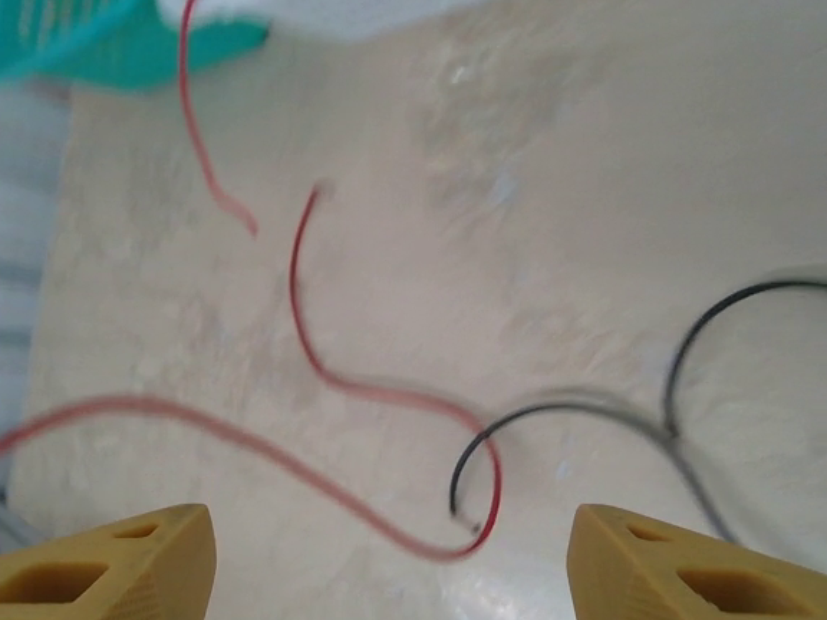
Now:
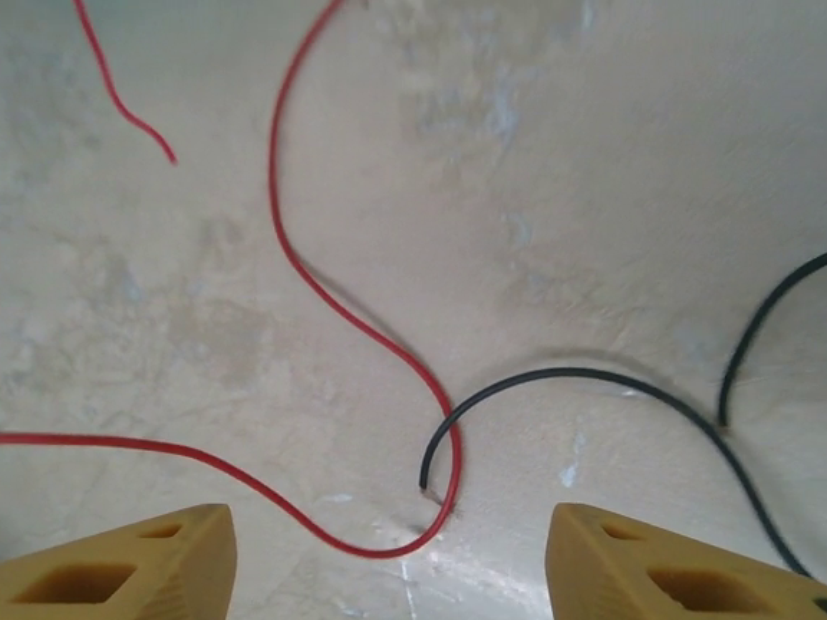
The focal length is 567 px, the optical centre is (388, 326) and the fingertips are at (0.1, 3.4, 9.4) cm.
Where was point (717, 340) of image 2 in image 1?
[667, 354]
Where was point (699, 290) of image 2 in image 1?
[652, 316]
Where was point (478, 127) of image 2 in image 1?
[485, 197]
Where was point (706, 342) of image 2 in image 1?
[659, 356]
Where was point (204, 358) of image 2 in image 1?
[278, 386]
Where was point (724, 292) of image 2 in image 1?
[670, 317]
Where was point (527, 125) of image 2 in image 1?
[522, 194]
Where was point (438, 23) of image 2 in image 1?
[452, 121]
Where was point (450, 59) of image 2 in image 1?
[462, 147]
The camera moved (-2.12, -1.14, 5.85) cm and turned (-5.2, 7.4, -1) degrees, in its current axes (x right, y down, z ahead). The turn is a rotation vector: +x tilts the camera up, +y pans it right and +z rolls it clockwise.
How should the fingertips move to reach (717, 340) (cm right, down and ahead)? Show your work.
In image 1: (667, 354)
Lens distortion: small
With the camera's turn undone = (667, 354) rotated by (5.2, -7.4, 1) degrees = (581, 306)
Shift in x = 581 - 717 = -136 px
Pixels from centre = 581 - 388 = 193 px
Depth = (focal length * move right - pixels from centre * move ahead) / shift = (567 * (-2.12) - 193 * 5.85) / (-136) = (-1202.04 - 1129.05) / (-136) = -2331.09 / (-136) = 17.1 cm
Right of the camera = (x - centre x) * depth / focal length = (717 - 388) * 17.1 / 567 = 9.9 cm
Down from the camera = (y - centre y) * depth / focal length = (340 - 326) * 17.1 / 567 = 0.4 cm
Offset = (right, down, depth) - fingertips = (9.9, 0.4, 17.1) - (0.1, 3.4, 9.4) = (9.8, -3.0, 7.7) cm
Is that point where the fingertips would close? no
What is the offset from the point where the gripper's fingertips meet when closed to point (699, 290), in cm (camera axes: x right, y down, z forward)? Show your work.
In image 1: (652, 316)
Lens distortion: small
With the camera's turn undone = (652, 316) rotated by (5.2, -7.4, 1) degrees = (569, 270)
Shift in x = 569 - 699 = -130 px
Pixels from centre = 569 - 388 = 181 px
Depth = (focal length * move right - pixels from centre * move ahead) / shift = (567 * (-2.12) - 181 * 5.85) / (-130) = (-1202.04 - 1058.85) / (-130) = -2260.89 / (-130) = 17.4 cm
Right of the camera = (x - centre x) * depth / focal length = (699 - 388) * 17.4 / 567 = 9.5 cm
Down from the camera = (y - centre y) * depth / focal length = (290 - 326) * 17.4 / 567 = -1.1 cm
Offset = (right, down, depth) - fingertips = (9.5, -1.1, 17.4) - (0.1, 3.4, 9.4) = (9.4, -4.5, 8.0) cm
Is that point where the fingertips would close? no
